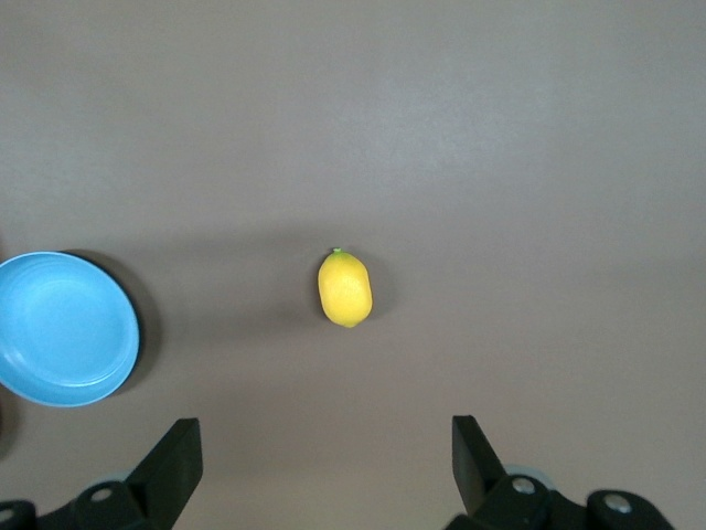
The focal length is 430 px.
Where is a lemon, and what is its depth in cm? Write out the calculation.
Location: (345, 288)
Opposite edges: (338, 249), (351, 327)
Size in the image = √((351 - 338)² + (327 - 249)²) = 79 px
Physical size ≈ 9.2 cm
Depth = focal length · physical size / size in the image = 430 · 9.2 / 79 = 50.1 cm
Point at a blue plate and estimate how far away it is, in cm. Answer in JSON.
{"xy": [67, 328], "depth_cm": 53.9}
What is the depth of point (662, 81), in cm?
48.1
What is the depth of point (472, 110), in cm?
48.8
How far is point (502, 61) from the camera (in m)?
0.48
